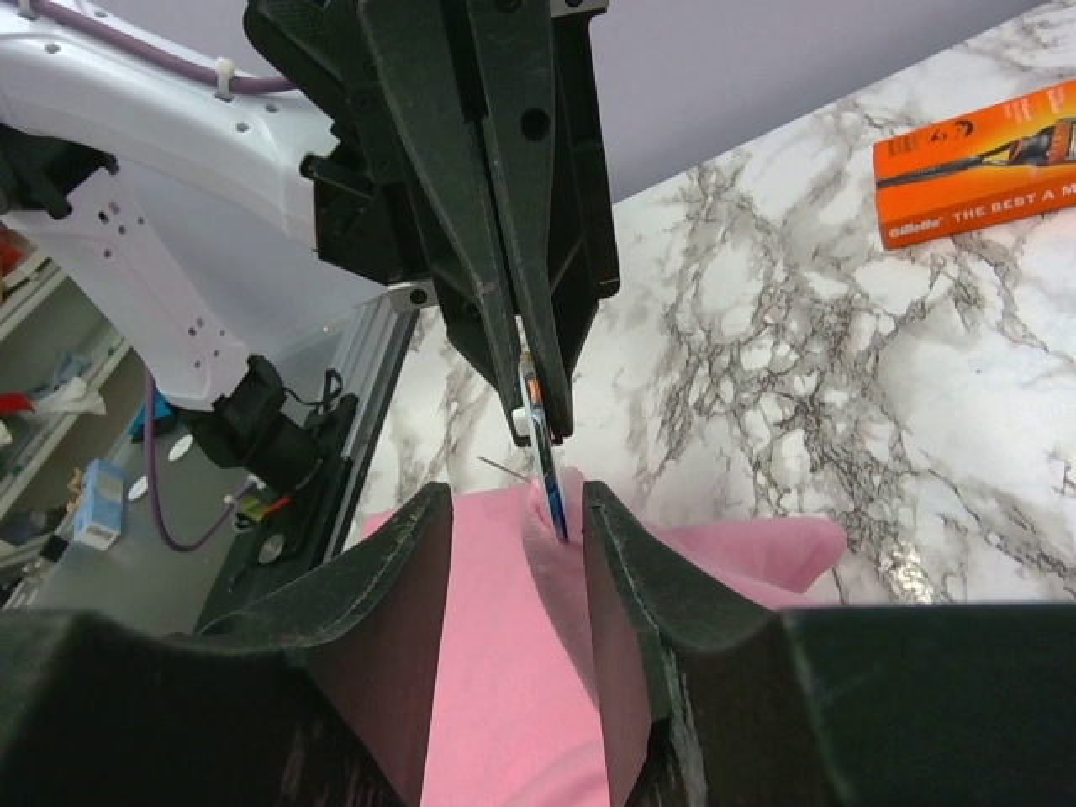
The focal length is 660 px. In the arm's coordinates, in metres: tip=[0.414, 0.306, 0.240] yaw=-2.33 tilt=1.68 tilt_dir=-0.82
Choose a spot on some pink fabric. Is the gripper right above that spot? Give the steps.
Pink fabric: pixel (516, 727)
Where the gripper would land: (768, 782)
Offset right in the image ≈ -0.129 m
Offset up in the image ≈ 0.049 m
Image right, in the arm's axes = (cos(yaw), sin(yaw)) = (cos(-2.33), sin(-2.33)) = (-0.688, -0.725)
Image up, in the arm's axes = (-sin(yaw), cos(yaw)) = (0.725, -0.688)
Move = offset right × image right + offset up × image up = -0.129 × (-0.688, -0.725) + 0.049 × (0.725, -0.688) = (0.124, 0.060) m
Target = tip + move = (0.414, 0.306) + (0.124, 0.060) = (0.538, 0.366) m
Distance to move = √(0.124² + 0.060²) = 0.138 m
Lined up (within 0.02 m)? 0.138 ≥ 0.02, so no
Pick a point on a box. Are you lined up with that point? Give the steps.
Box: pixel (987, 167)
Where the gripper would land: (768, 782)
Offset right in the image ≈ 0.234 m
Offset up in the image ≈ 0.313 m
Image right, in the arm's axes = (cos(yaw), sin(yaw)) = (cos(-2.33), sin(-2.33)) = (-0.688, -0.725)
Image up, in the arm's axes = (-sin(yaw), cos(yaw)) = (0.725, -0.688)
Move = offset right × image right + offset up × image up = 0.234 × (-0.688, -0.725) + 0.313 × (0.725, -0.688) = (0.066, -0.385) m
Target = tip + move = (0.414, 0.306) + (0.066, -0.385) = (0.480, -0.079) m
Distance to move = √(0.066² + (-0.385)²) = 0.391 m
Lined up (within 0.02 m)? 0.391 ≥ 0.02, so no
